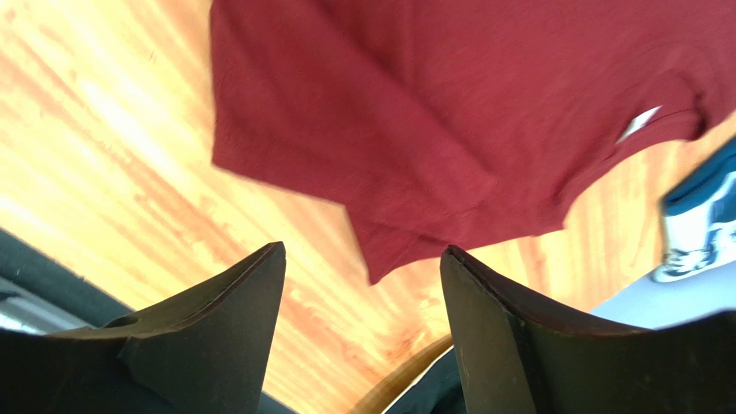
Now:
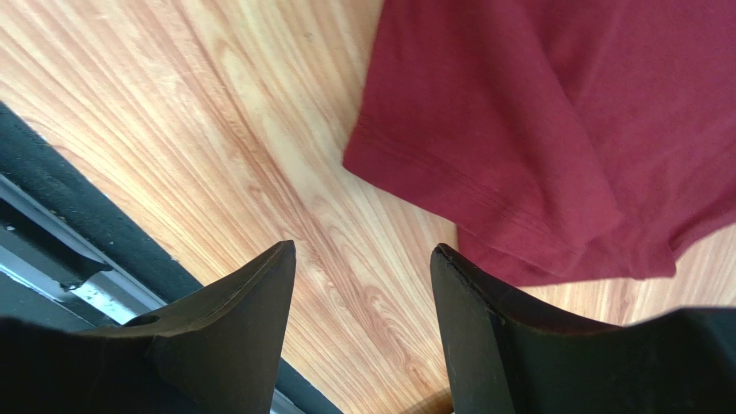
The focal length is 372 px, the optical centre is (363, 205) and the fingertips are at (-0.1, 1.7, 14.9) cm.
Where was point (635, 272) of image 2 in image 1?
[530, 229]
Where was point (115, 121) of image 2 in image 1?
out of view
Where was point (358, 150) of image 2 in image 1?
[225, 149]
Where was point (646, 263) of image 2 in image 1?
[537, 219]
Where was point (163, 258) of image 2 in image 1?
[75, 279]
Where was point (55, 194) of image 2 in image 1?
out of view
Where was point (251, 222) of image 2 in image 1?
[147, 230]
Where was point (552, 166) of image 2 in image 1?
[406, 141]
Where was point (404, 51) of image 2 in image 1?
[241, 59]
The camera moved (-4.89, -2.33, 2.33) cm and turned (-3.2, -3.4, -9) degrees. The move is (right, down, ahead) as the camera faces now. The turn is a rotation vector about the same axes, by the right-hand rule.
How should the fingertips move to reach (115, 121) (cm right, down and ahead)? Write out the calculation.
Match in image 1: out of view, so can't triangulate
Depth ~ 13.6 cm
Right of the camera = (x - centre x) * depth / focal length = (115 - 363) * 13.6 / 372 = -9.1 cm
Down from the camera = (y - centre y) * depth / focal length = (121 - 205) * 13.6 / 372 = -3.1 cm
Offset = (right, down, depth) - fingertips = (-9.1, -3.1, 13.6) - (-0.1, 1.7, 14.9) = (-9.0, -4.8, -1.3) cm
Would closing now pinch that exact spot? no
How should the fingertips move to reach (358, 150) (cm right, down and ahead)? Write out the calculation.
Match in image 1: (225, 149)
Lens distortion: small
Without the rotation = (225, 149) rotated by (3.2, 3.4, 9) degrees = (260, 110)
Parallax in x = 260 - 358 = -98 px
Pixels from centre = 260 - 363 = -103 px
Depth = (focal length * move right - pixels from centre * move ahead) / parallax = (372 * (-4.89) - (-103) * 2.33) / (-98) = (-1819.08 - (-239.99)) / (-98) = -1579.09 / (-98) = 16.1 cm
Right of the camera = (x - centre x) * depth / focal length = (358 - 363) * 16.1 / 372 = -0.2 cm
Down from the camera = (y - centre y) * depth / focal length = (150 - 205) * 16.1 / 372 = -2.4 cm
Offset = (right, down, depth) - fingertips = (-0.2, -2.4, 16.1) - (-0.1, 1.7, 14.9) = (-0.1, -4.1, 1.2) cm
Would closing now pinch that exact spot? no
